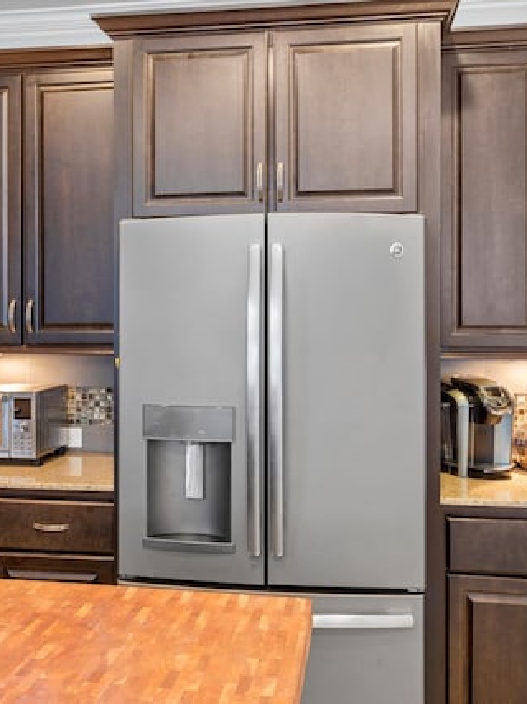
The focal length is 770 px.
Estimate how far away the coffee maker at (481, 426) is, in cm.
268.6
